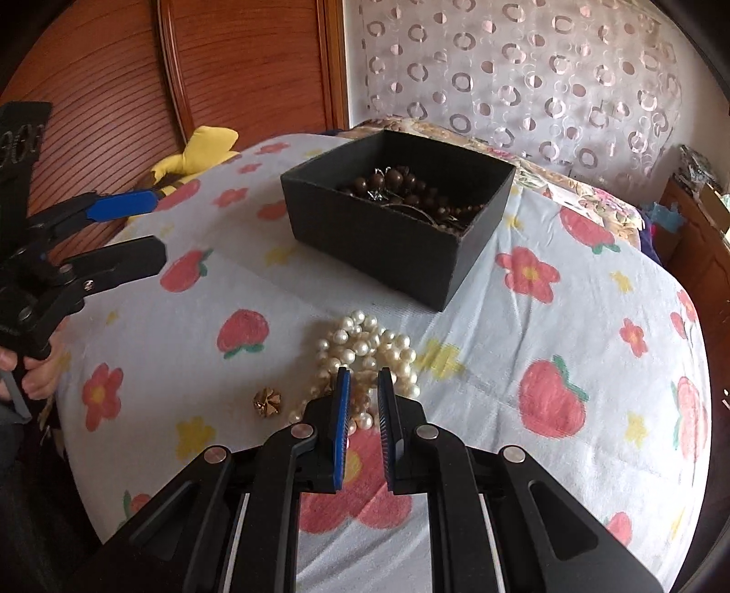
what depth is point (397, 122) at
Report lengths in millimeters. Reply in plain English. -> In camera coordinates, point (397, 122) has a depth of 1090 mm.
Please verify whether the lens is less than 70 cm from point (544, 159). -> No.
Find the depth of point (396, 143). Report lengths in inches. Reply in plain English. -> Looking through the camera, point (396, 143) is about 8.8 in away.
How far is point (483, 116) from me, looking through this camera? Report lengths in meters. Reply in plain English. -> Measured from the camera, point (483, 116) is 1.451 m away.
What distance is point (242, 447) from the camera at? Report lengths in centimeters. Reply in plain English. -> From the lens, point (242, 447) is about 11.7 cm away.
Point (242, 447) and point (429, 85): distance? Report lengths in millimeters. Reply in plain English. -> The segment joining point (242, 447) and point (429, 85) has a length of 2174 mm.
